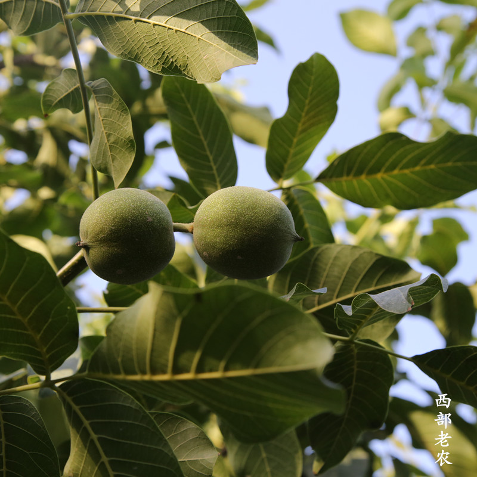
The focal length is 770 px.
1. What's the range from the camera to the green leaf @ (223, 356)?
The distance from the camera to the green leaf @ (223, 356) is 29 centimetres.
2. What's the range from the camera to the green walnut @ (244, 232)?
The distance from the camera to the green walnut @ (244, 232) is 37 centimetres.
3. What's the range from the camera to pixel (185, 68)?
The distance from the camera to pixel (185, 68) is 38 centimetres.
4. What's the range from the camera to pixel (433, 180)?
The distance from the camera to pixel (433, 180) is 45 centimetres.
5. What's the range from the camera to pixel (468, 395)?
The distance from the camera to pixel (468, 395) is 39 centimetres.
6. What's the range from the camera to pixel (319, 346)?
The distance from the camera to pixel (319, 346) is 28 centimetres.
